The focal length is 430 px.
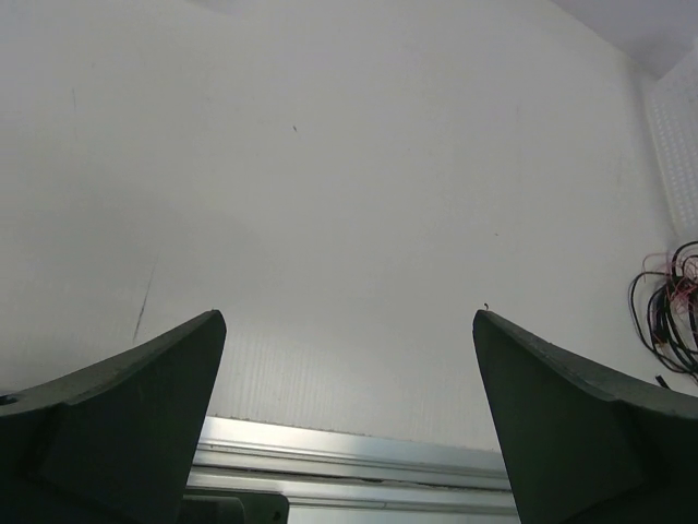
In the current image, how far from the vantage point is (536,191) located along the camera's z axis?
1.811 feet

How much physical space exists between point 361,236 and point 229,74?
0.200m

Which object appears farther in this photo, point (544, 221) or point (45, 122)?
point (544, 221)

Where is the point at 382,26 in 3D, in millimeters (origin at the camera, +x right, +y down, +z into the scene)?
(52, -299, 503)

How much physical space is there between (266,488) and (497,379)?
26.7cm

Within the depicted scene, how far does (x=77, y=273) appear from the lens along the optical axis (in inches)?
12.71

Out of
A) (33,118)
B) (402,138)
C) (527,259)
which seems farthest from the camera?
(527,259)

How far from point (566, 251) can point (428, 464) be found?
13.11 inches

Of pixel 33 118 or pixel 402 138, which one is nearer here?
pixel 33 118

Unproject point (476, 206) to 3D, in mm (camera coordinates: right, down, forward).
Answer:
(161, -82, 499)

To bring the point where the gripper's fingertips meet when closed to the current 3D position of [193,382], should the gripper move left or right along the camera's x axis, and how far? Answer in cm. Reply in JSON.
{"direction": "left", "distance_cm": 4.0}

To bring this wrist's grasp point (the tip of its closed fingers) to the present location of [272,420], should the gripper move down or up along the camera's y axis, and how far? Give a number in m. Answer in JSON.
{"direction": "down", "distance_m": 0.103}

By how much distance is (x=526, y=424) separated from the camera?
0.104 metres

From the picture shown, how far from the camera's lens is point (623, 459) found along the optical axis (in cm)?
6.6

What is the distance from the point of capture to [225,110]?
0.395 m

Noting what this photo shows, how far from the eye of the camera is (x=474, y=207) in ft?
1.632

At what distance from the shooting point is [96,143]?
0.345 metres

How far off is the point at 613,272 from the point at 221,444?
1.820 feet

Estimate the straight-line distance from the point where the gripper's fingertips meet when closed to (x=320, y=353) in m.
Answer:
0.241

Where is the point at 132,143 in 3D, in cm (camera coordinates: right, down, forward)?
(-17.2, -11.1, 35.6)

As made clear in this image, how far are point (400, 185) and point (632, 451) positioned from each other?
416mm

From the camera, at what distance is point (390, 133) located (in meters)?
0.470

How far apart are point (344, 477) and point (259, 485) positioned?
7.8cm

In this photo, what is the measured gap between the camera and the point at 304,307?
38.8 cm

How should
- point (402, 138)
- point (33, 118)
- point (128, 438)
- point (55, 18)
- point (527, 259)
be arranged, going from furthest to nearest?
1. point (527, 259)
2. point (402, 138)
3. point (55, 18)
4. point (33, 118)
5. point (128, 438)

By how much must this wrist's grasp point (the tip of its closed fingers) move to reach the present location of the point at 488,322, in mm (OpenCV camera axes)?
(49, -3, -16)

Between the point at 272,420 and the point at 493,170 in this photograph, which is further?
the point at 493,170
